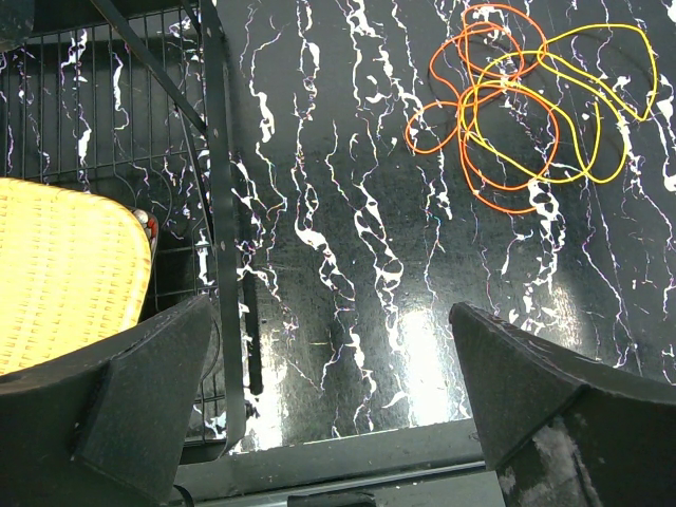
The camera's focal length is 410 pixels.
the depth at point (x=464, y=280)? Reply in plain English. Maybe 14.5 in.
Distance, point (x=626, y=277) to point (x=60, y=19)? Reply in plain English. About 23.0 in, straight-line.
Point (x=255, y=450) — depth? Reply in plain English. 13.6 in.
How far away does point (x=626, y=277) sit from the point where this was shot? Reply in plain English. The camera is 14.5 in from point (x=626, y=277).
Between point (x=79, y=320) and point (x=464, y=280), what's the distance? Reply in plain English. Around 12.4 in, point to point.
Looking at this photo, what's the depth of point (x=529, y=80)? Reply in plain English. About 15.9 in.
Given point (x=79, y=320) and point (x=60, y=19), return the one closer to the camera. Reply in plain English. I'd say point (x=79, y=320).
